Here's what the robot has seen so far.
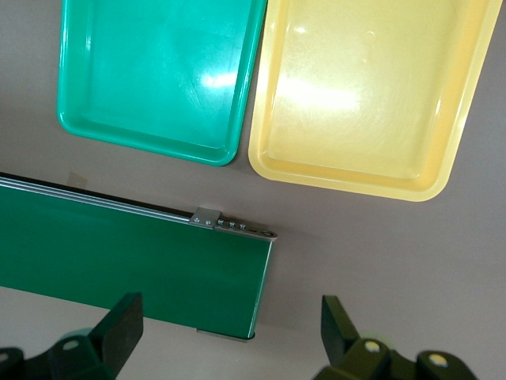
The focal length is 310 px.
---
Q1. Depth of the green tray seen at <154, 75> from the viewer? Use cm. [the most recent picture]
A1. 41.8

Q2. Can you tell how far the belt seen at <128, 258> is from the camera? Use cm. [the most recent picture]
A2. 40.8

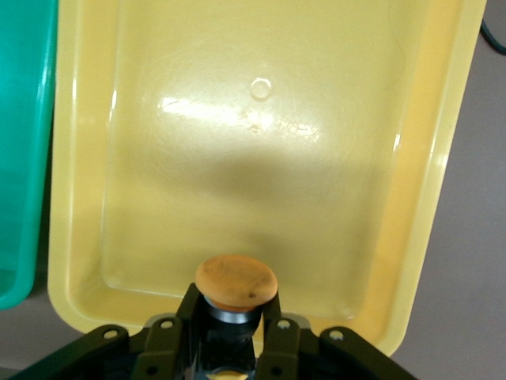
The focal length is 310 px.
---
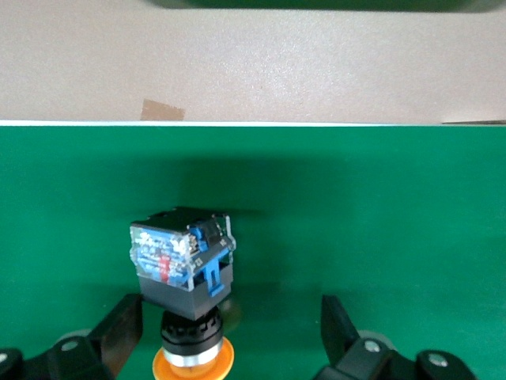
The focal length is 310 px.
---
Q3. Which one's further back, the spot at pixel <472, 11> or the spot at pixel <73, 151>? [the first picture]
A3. spot at pixel <73, 151>

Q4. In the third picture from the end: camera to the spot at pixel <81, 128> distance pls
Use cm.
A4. 42.1

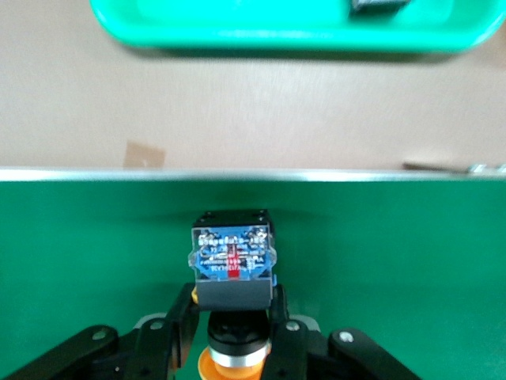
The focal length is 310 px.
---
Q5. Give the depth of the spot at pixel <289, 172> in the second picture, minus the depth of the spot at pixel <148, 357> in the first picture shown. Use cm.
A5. -29.4

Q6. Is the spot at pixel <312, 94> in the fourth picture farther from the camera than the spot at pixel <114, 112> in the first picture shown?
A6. no

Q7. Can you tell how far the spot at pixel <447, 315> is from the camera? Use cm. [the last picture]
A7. 16.7

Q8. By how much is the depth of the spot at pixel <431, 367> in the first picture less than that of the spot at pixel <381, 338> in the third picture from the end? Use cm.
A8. 13.7

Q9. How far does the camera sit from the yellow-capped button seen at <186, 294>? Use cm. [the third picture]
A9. 12.9

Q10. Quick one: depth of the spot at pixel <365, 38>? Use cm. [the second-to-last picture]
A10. 19.4

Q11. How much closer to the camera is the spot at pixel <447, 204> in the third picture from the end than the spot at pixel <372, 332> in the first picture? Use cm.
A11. 24.8

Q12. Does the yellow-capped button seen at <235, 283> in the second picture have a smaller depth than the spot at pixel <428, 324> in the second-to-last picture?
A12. yes

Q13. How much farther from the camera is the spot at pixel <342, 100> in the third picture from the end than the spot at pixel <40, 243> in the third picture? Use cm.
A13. 6.6

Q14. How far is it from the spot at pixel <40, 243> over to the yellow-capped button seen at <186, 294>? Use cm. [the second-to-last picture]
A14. 9.0

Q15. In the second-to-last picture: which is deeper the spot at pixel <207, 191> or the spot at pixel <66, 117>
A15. spot at pixel <66, 117>

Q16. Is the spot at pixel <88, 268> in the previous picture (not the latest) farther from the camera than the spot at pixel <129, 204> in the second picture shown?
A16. no

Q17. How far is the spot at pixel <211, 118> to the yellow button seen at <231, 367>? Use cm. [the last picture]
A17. 15.7

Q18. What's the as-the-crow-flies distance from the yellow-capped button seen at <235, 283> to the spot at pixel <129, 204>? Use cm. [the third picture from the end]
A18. 13.8

